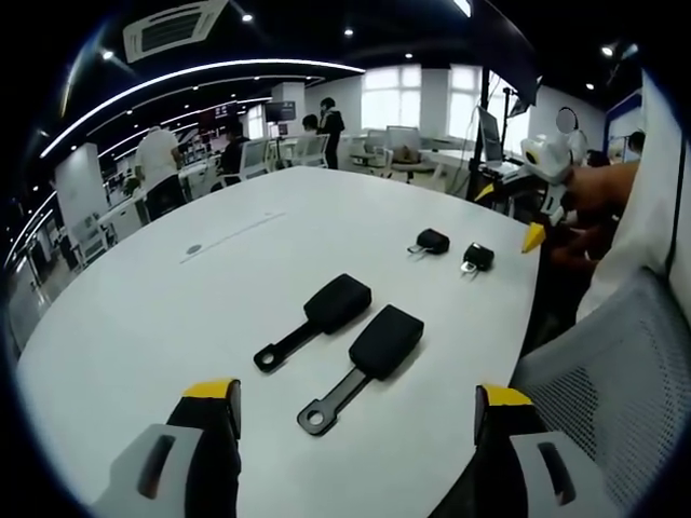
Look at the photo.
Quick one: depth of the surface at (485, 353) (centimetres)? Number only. 22.1
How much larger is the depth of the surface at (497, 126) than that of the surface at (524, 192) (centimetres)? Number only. 42.8
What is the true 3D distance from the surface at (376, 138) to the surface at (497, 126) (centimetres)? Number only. 340.6
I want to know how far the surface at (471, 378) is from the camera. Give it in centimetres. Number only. 19.9
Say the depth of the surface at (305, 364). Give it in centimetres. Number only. 22.0
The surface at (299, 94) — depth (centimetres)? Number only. 429.9
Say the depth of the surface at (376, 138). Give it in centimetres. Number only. 360.6
